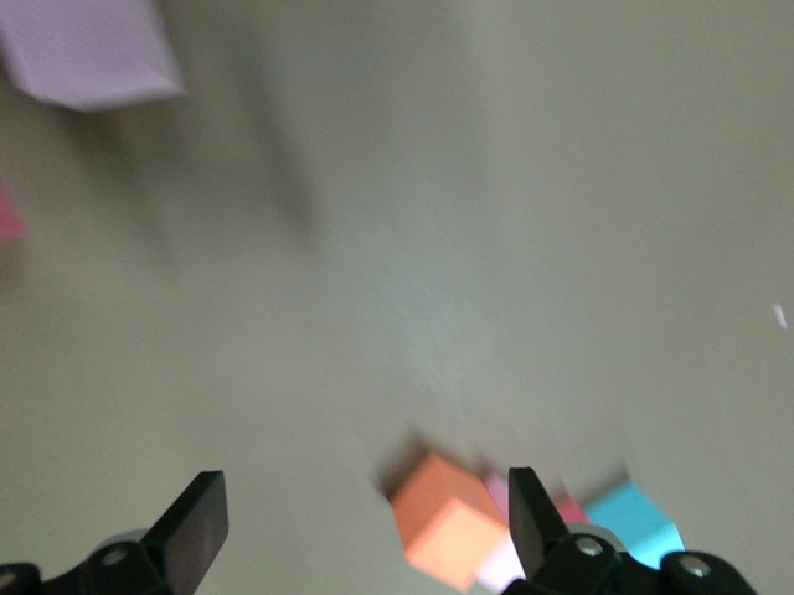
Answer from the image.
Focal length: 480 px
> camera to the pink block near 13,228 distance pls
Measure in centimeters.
roughly 29.1 cm
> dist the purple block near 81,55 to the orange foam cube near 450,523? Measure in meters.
roughly 0.356 m
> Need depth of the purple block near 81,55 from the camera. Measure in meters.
roughly 0.214 m
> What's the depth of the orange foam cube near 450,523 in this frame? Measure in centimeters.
roughly 35.0 cm
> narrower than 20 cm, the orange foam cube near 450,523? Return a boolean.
true
